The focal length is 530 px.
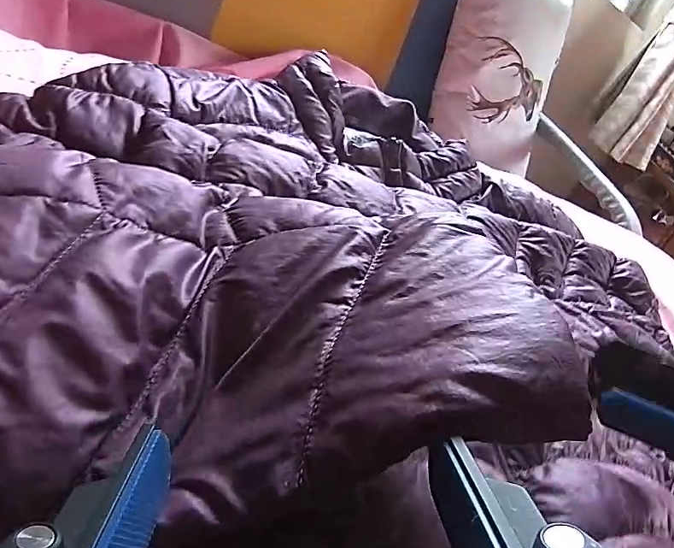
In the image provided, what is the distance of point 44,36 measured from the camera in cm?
72.5

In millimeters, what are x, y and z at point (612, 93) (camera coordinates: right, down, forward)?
(1018, -674, 1684)

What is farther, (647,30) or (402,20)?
(647,30)

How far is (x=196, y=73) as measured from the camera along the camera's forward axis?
0.33 m

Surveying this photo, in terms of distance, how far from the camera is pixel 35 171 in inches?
6.72

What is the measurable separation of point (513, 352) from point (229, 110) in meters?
0.25

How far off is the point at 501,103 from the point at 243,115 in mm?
912

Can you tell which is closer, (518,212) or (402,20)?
(518,212)

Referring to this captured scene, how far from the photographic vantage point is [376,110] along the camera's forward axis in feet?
1.46

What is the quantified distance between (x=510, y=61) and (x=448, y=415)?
111.3cm

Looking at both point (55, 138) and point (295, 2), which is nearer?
point (55, 138)

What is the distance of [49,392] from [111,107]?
0.634ft

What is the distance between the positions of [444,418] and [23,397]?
0.311 ft

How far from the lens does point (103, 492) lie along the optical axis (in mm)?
82

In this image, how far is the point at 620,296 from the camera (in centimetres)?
39.7

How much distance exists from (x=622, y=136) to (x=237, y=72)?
1419 mm

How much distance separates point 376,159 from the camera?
0.37 metres

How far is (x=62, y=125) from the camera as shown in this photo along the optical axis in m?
0.23

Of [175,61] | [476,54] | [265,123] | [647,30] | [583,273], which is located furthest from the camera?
[647,30]

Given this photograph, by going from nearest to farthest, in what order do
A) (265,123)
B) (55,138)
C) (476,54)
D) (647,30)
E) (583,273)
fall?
(55,138) < (265,123) < (583,273) < (476,54) < (647,30)

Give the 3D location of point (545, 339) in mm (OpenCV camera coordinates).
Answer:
(51, 15, 121)

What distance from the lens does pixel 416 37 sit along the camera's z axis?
1064 millimetres

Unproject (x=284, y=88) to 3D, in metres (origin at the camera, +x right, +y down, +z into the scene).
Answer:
(-0.035, -0.131, 0.357)
